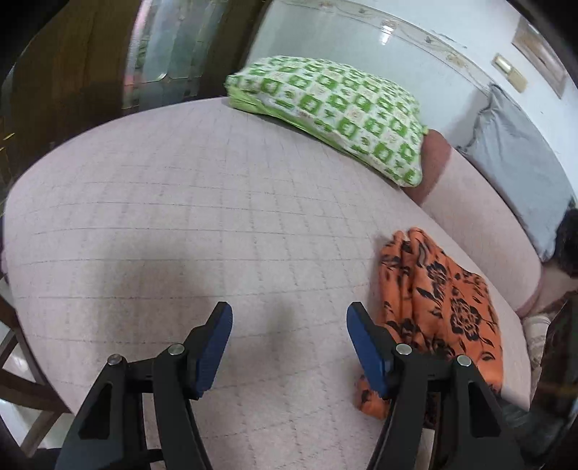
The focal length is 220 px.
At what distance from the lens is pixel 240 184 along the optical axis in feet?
0.96

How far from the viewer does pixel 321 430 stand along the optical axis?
143 millimetres

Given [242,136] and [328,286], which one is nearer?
[328,286]

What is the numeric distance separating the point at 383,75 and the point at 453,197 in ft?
1.80

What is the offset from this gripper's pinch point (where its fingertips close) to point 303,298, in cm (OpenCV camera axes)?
(1.6, 1.7, 9.2)

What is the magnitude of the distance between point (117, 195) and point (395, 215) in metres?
0.48

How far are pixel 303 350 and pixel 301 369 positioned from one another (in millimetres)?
18

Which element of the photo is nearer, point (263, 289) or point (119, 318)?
point (119, 318)

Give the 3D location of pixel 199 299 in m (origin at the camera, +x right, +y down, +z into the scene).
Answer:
(-0.078, 0.045, 0.181)

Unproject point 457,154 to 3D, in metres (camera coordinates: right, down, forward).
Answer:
(0.521, -0.288, 0.494)

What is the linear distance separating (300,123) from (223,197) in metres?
0.29

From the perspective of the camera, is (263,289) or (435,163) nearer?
(263,289)

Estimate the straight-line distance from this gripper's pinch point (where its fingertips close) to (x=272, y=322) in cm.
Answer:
7.3

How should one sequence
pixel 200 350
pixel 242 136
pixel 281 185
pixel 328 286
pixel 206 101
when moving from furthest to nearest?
pixel 206 101 → pixel 242 136 → pixel 281 185 → pixel 328 286 → pixel 200 350

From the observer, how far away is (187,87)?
2.146ft

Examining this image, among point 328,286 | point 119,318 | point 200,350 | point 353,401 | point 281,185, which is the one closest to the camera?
point 200,350

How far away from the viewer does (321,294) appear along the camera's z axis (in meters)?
0.23

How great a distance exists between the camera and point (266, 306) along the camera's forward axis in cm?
20.2

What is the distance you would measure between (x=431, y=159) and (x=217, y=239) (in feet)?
2.00

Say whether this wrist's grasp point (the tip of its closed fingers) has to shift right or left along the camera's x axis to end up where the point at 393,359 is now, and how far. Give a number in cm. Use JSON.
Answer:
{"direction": "right", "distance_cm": 4.0}

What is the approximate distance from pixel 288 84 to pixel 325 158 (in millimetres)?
185

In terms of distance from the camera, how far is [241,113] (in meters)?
0.45

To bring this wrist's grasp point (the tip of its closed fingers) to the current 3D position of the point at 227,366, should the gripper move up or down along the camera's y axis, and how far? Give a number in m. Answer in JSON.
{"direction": "down", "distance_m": 0.060}

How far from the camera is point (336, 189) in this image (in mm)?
376

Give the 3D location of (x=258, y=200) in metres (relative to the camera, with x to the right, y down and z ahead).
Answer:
(-0.039, -0.062, 0.287)

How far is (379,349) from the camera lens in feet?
0.25

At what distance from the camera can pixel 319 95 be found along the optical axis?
1.269 ft
